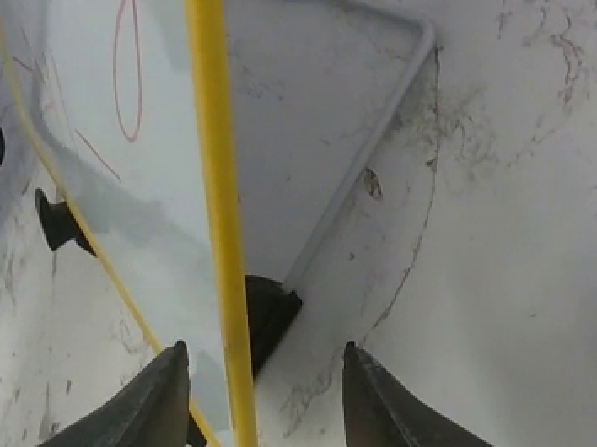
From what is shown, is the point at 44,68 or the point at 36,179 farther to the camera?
the point at 36,179

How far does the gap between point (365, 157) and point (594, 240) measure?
82 millimetres

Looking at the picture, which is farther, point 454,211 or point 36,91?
point 36,91

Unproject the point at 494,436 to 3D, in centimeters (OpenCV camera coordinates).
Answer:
(5.1, 5.5, 16.8)

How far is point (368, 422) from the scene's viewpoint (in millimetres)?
107

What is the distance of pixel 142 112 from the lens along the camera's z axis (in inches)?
6.29

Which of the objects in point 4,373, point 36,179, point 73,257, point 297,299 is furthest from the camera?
point 36,179

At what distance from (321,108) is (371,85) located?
24mm

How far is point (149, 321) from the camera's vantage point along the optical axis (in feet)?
0.800

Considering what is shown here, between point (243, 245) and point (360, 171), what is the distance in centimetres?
6.3

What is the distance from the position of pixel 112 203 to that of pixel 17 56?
0.480ft

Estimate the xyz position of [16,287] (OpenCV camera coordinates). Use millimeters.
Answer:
(-188, 42, 428)

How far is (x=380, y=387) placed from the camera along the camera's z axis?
113 millimetres

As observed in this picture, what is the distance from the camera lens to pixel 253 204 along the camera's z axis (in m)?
0.264

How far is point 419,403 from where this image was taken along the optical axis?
10.6 centimetres

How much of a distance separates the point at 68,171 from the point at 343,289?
152mm

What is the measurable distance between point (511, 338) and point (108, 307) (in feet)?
0.722

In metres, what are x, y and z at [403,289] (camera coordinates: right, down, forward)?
(0.032, 0.020, 0.201)

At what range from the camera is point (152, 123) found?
6.12 inches

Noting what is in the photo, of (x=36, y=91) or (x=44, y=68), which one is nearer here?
(x=44, y=68)

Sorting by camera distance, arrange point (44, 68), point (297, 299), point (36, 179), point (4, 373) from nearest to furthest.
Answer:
point (297, 299), point (44, 68), point (4, 373), point (36, 179)

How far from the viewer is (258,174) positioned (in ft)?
0.877

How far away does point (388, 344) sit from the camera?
19.9 cm
